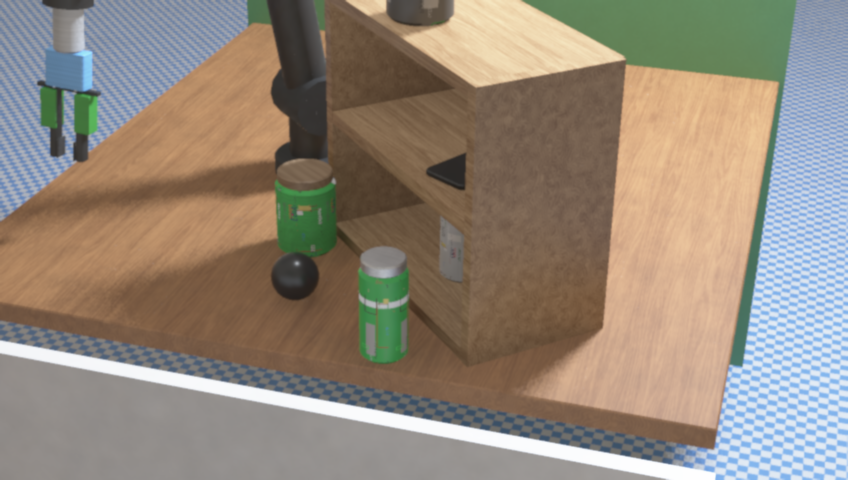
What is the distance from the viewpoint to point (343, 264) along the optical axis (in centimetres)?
186.3

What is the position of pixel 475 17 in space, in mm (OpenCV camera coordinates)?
(65, -279, 1677)

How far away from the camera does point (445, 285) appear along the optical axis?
1780 mm

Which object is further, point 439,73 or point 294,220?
point 294,220

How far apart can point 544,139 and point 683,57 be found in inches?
42.30

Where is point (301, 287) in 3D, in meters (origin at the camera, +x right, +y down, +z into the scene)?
(-0.159, 0.062, 1.741)

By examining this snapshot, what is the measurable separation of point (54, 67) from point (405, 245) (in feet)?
1.78

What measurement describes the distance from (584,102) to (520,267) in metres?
0.21

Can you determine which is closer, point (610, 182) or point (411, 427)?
point (411, 427)

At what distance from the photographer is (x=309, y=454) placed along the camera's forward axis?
4.242 feet

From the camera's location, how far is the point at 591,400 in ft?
5.18

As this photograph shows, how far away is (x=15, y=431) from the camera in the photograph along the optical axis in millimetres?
1396

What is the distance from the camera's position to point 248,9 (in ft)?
9.03

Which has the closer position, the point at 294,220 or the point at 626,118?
the point at 294,220

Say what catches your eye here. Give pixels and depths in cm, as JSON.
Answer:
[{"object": "jar", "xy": [383, 305], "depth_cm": 159.6}]

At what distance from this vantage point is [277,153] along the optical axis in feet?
6.91

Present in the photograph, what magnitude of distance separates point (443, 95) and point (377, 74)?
0.11m

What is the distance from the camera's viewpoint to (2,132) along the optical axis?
150.62 inches
